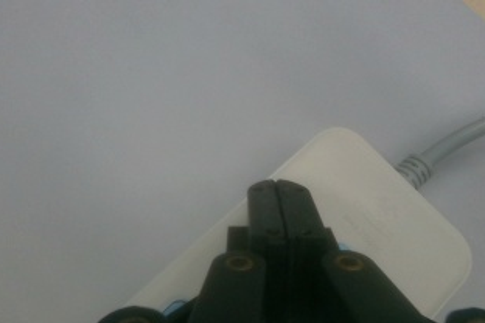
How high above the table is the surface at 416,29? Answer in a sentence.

It's 0.0 cm up.

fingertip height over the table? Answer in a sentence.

The drop is 3.4 cm.

